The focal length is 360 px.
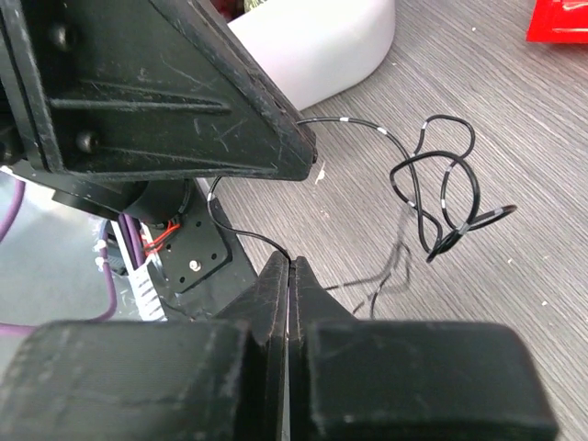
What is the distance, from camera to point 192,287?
1.126 ft

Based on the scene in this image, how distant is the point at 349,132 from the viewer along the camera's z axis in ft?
1.093

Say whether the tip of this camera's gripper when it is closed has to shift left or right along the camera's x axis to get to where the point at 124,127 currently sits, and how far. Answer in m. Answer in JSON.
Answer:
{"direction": "left", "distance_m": 0.051}

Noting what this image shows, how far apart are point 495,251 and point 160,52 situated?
10.05 inches

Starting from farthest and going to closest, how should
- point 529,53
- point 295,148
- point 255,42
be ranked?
point 529,53
point 255,42
point 295,148

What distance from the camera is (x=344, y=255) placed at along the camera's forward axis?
30.3 centimetres

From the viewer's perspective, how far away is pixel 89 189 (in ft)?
0.852

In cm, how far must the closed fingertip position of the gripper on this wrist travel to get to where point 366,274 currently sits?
15.7

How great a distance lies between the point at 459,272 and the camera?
267mm

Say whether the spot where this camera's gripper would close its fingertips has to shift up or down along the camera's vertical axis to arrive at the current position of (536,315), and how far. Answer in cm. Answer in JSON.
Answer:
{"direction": "down", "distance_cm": 4.7}

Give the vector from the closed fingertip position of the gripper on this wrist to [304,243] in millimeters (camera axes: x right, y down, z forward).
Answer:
(11, 2, 170)

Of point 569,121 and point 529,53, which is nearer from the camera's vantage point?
point 569,121

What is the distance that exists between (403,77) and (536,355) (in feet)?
0.807

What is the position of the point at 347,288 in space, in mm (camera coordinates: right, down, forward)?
(43, 56, 294)

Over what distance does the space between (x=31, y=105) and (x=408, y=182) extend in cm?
26.3

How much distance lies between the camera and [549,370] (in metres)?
0.232

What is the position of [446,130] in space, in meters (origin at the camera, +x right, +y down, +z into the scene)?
(0.127, -0.075, 0.300)

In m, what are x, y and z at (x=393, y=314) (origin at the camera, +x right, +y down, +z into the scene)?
(0.076, 0.073, 0.276)

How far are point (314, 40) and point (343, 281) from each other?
0.186m

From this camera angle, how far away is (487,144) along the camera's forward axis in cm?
28.5

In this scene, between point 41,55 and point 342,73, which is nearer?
point 41,55

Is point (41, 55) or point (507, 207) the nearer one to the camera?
point (41, 55)

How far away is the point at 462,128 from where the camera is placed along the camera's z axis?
0.971 feet

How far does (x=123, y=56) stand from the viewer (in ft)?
0.329

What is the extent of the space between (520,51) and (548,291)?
0.644 ft

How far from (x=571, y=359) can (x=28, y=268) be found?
54.9cm

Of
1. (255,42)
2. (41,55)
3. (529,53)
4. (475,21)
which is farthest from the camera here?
(475,21)
